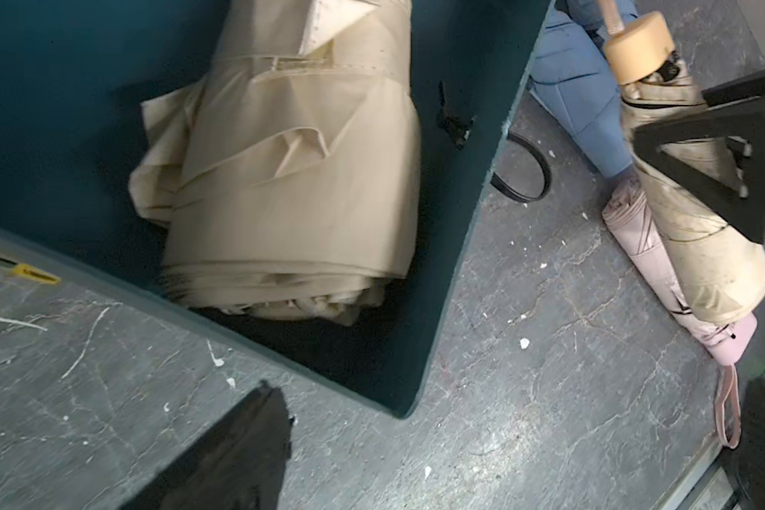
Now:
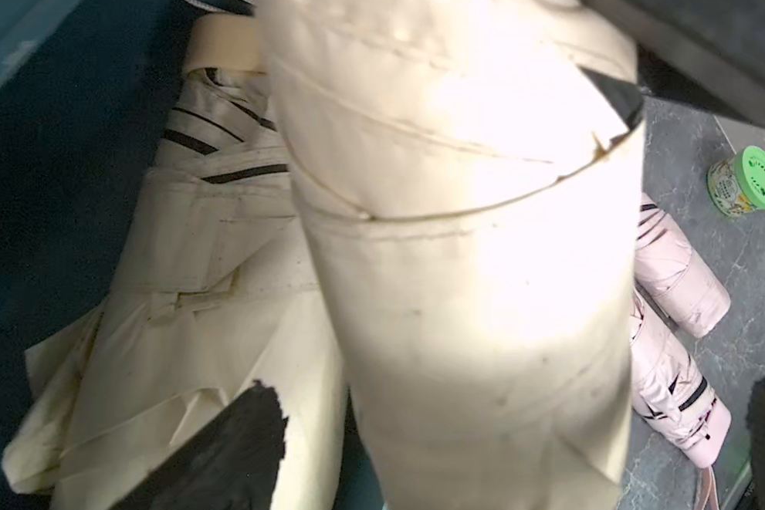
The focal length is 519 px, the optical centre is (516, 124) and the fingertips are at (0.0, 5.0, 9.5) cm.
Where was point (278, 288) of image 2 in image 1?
[364, 68]
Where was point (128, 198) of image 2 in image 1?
out of view
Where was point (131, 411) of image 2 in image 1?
[240, 147]
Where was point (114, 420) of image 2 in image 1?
[225, 155]
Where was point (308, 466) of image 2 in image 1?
[392, 221]
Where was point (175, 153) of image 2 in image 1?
out of view
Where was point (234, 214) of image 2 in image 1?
out of view
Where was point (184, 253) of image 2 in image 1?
[282, 27]
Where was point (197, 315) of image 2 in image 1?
[295, 77]
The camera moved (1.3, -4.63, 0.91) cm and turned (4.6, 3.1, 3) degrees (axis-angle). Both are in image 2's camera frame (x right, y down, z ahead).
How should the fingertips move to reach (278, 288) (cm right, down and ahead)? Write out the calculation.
In image 1: (364, 68)
Lens distortion: small, but non-square pixels can throw off triangulation
Estimated depth: about 15.2 cm
Right of the camera: about -7.0 cm
Down from the camera: about 4.5 cm
From the fingertips = (right, down, depth) - fingertips = (-7.0, 4.5, 15.2) - (0.0, 5.0, 9.5) = (-7.0, -0.5, 5.7) cm
Between the fingers? no
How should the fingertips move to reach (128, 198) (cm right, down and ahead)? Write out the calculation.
In image 1: out of view, so can't triangulate
Estimated depth: about 18.3 cm
Right of the camera = (x - centre x) * depth / focal length = (128 - 516) * 18.3 / 519 = -13.7 cm
Down from the camera = (y - centre y) * depth / focal length = (198 - 124) * 18.3 / 519 = 2.6 cm
From the fingertips = (right, down, depth) - fingertips = (-13.7, 2.6, 18.3) - (0.0, 5.0, 9.5) = (-13.7, -2.4, 8.8) cm
Between the fingers? no
